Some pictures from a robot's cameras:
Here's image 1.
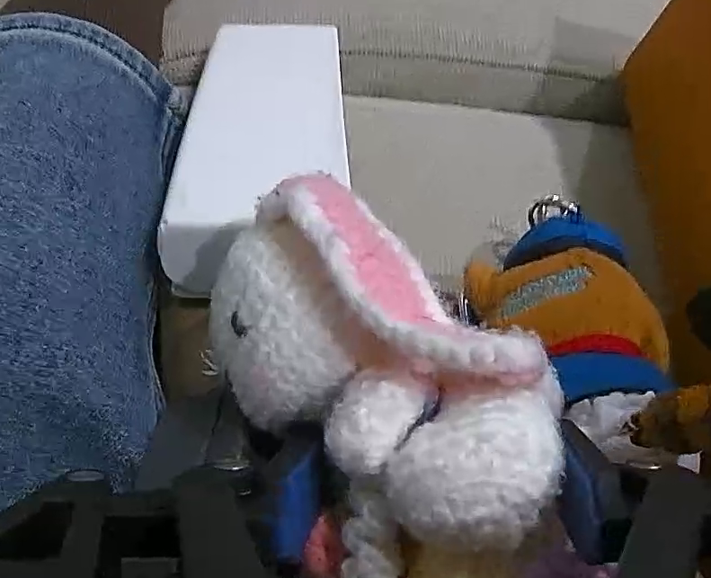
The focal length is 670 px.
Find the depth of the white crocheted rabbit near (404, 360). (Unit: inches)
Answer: 4.8 inches
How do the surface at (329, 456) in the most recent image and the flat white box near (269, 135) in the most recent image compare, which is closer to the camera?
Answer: the surface at (329, 456) in the most recent image
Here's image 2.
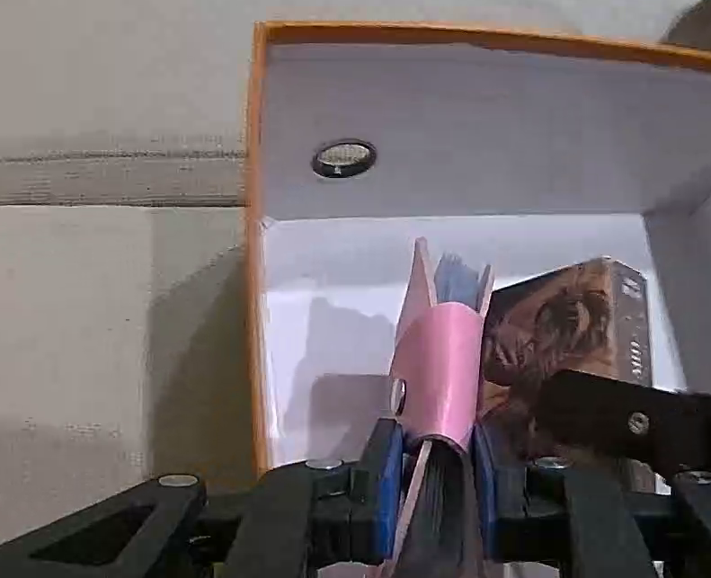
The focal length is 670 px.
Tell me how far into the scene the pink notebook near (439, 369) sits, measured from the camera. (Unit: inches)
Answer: 5.6 inches
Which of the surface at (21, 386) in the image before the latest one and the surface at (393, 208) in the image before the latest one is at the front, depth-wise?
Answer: the surface at (21, 386) in the image before the latest one
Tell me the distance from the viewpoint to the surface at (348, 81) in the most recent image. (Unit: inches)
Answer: 8.4 inches
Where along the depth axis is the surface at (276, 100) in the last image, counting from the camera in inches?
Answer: 8.6 inches
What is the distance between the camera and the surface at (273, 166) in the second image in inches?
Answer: 10.0 inches
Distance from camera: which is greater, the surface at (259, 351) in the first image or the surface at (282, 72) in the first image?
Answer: the surface at (282, 72) in the first image
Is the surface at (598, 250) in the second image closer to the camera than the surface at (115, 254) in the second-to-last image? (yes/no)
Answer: no
